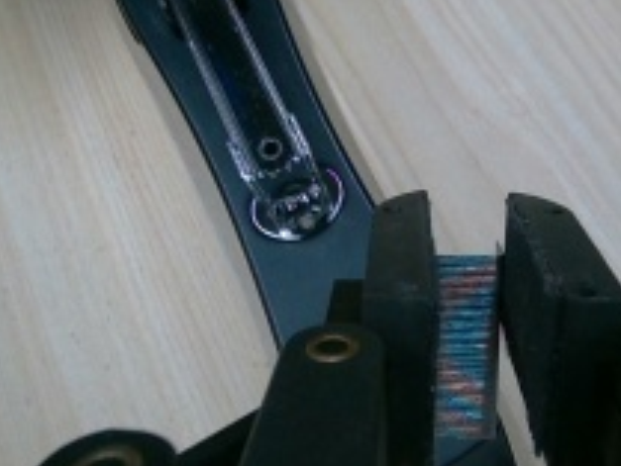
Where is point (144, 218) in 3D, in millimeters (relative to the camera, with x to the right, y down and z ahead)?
(-52, -5, 217)

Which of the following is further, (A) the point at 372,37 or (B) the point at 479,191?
(A) the point at 372,37

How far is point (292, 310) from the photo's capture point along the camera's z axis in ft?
0.609

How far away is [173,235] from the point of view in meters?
0.213

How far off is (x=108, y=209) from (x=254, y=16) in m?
0.078

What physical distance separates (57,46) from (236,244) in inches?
3.96

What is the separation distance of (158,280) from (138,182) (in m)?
0.034

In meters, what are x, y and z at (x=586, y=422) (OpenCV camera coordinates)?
(0.033, 0.023, 0.075)

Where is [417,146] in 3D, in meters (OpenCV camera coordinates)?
(0.035, -0.028, 0.209)

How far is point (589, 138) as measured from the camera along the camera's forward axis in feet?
0.655

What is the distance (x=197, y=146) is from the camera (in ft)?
0.724

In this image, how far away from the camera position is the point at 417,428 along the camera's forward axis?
7.9 cm

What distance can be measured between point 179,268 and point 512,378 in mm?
107

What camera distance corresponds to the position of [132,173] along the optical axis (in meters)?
0.222

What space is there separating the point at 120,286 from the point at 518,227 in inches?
5.91

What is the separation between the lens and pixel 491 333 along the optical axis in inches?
3.86

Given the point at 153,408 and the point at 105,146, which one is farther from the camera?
the point at 105,146

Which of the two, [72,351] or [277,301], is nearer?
[277,301]

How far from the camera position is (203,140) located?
20.6cm

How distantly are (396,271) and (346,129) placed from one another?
14.0 cm

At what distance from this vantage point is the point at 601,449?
7.5cm
